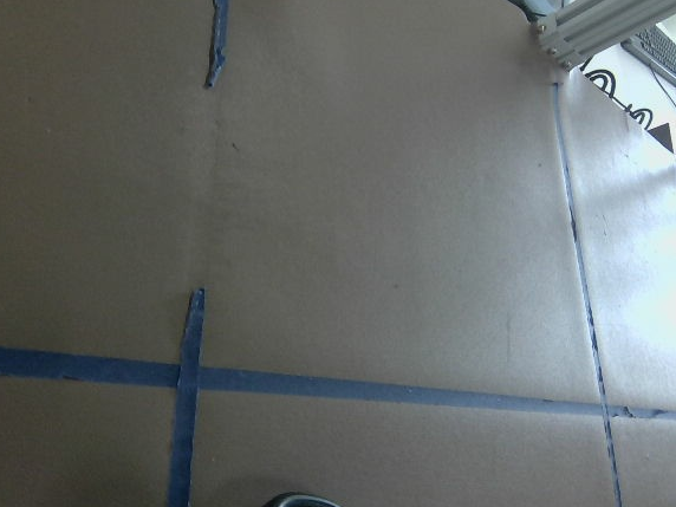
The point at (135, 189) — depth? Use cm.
Depth: 24 cm.

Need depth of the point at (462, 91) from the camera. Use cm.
Roughly 46 cm.

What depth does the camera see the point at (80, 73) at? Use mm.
239 mm, roughly.

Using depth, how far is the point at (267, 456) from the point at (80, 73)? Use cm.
Estimated: 19 cm.

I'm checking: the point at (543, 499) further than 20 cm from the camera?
Yes.

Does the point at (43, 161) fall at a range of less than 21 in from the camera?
Yes.

